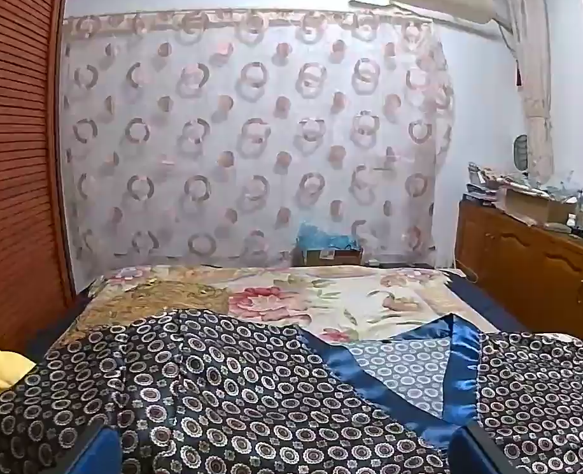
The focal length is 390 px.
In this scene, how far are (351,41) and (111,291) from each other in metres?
1.801

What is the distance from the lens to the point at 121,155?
200.6 cm

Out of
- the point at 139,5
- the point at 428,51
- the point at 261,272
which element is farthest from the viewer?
the point at 428,51

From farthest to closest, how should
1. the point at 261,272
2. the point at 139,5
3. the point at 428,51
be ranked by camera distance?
the point at 428,51, the point at 139,5, the point at 261,272

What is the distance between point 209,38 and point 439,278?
1.696m

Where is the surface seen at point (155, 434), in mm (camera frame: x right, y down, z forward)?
(-92, 129, 226)

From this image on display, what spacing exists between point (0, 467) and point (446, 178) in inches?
97.01

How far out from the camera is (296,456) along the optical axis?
255mm

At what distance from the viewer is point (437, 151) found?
2.208m

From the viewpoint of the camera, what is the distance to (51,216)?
3.636 ft

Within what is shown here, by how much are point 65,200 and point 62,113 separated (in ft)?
1.697

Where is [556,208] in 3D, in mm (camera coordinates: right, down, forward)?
(1274, -204, 1588)

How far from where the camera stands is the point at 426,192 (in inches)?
88.17

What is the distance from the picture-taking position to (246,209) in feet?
7.121

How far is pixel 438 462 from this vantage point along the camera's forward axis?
24.8 cm

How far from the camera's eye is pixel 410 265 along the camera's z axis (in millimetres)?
2319

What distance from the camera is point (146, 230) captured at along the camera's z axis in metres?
2.111

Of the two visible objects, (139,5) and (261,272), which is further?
(139,5)

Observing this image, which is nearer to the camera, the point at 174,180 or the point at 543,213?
the point at 543,213

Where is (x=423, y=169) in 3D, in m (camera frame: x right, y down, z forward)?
(0.771, -0.418, 2.209)

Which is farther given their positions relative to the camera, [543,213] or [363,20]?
[363,20]

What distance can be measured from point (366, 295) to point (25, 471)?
1228mm

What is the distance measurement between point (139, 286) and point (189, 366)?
3.591 ft
